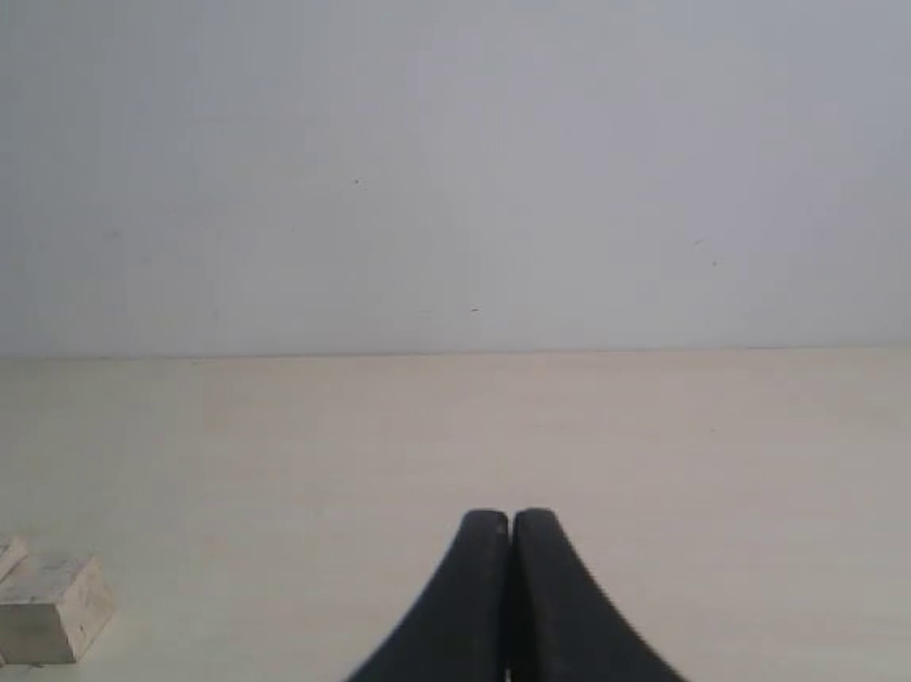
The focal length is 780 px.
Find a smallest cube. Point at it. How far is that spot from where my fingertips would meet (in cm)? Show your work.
Where the fingertips would meet: pixel (502, 557), depth ≈ 12.0 cm
Smallest cube: pixel (51, 606), depth ≈ 39.0 cm
Ahead = object depth - fingertip depth = 39.0 - 12.0 = 27.0 cm
Right of the fingertips ≈ -22.4 cm
Down from the fingertips ≈ 9.5 cm
Distance = √(ahead² + right² + down²) = √(27.0² + (-22.4)² + 9.5²) = 36.3 cm
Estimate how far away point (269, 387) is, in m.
0.68
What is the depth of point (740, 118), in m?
0.65
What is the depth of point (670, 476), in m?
0.54
